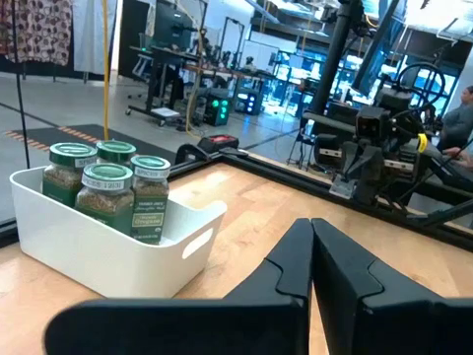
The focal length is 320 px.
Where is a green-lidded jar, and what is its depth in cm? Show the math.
Position in the image: (106, 193)
Endpoints: (82, 189), (132, 202)
Size in pixels = √((132 - 82)² + (202 - 189)²) = 52 px
Physical size ≈ 4.8 cm
Depth = focal length · physical size / size in pixels = 320 · 4.8 / 52 = 29.5 cm
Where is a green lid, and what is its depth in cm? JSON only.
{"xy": [71, 154], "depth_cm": 32.7}
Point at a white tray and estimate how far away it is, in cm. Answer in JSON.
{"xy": [126, 267], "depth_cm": 28.1}
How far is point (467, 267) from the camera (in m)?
0.597
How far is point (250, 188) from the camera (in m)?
0.683
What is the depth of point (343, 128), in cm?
107.1
